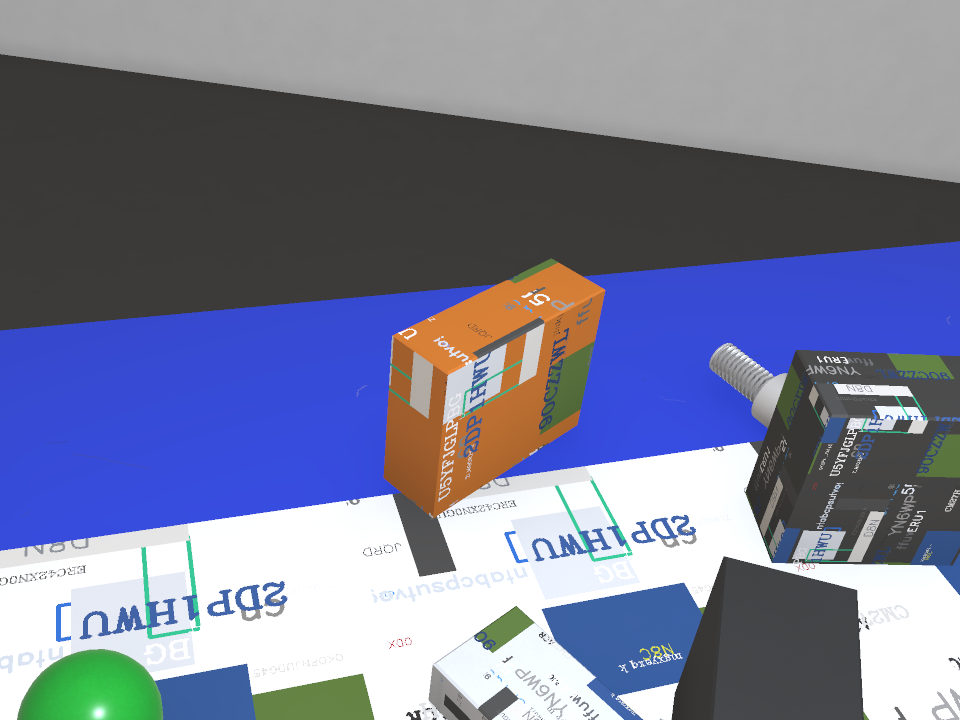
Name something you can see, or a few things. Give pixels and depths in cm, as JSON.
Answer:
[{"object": "bolt", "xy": [749, 380], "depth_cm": 47.1}]

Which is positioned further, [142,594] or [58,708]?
[142,594]

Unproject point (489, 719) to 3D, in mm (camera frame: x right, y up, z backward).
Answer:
(3, -109, -315)

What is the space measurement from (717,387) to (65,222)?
1901mm

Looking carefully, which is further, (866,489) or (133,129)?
(133,129)

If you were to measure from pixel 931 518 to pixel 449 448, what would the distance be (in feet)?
0.605

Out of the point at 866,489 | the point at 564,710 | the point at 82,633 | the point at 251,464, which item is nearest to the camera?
the point at 564,710

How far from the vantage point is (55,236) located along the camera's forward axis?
81.40 inches

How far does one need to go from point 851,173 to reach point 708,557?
2483 mm

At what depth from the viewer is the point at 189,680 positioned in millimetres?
338

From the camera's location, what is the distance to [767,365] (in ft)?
1.676

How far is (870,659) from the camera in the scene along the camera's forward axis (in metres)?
0.373

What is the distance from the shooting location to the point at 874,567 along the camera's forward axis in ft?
1.341

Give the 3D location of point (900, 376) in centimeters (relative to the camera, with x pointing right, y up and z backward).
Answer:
(15.4, -0.6, -38.1)

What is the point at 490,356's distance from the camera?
0.376 metres

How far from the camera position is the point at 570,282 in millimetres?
415

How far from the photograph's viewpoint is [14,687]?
33.0 cm

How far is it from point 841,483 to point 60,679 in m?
0.268
